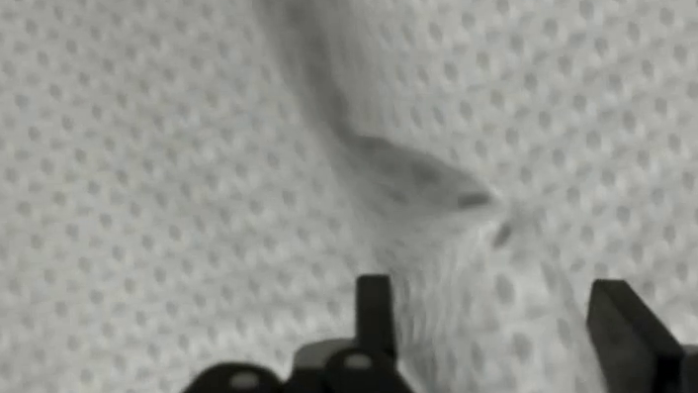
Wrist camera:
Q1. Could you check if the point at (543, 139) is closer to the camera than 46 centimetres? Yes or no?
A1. yes

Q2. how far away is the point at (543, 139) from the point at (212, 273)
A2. The point at (543, 139) lies at a distance from the point at (212, 273) of about 11.1 centimetres.

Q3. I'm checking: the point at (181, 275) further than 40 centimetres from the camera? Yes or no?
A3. no

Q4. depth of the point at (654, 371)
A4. The point at (654, 371) sits 12.9 centimetres from the camera.

